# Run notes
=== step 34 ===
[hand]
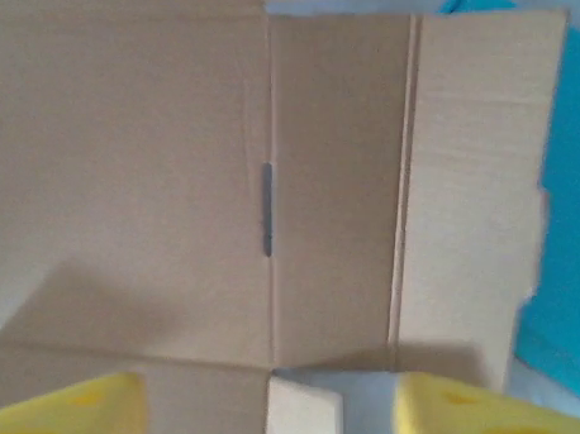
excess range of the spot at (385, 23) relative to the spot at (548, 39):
28 millimetres.
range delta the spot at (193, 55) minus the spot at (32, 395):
-47 millimetres.
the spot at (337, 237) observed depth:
199 millimetres.
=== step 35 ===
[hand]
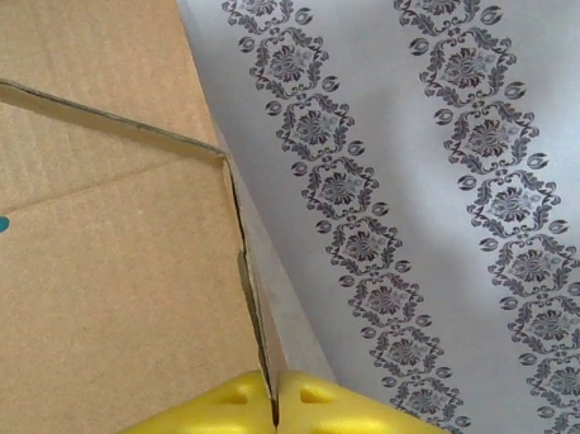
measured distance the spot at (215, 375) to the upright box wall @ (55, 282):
44 millimetres.
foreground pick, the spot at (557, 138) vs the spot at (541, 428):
The spot at (557, 138).
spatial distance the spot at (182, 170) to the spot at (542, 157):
366 millimetres.
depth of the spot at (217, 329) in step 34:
224 millimetres.
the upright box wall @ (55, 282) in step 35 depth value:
116 millimetres.
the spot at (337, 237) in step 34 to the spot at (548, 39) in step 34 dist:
98 millimetres.
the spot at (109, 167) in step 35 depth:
115 millimetres.
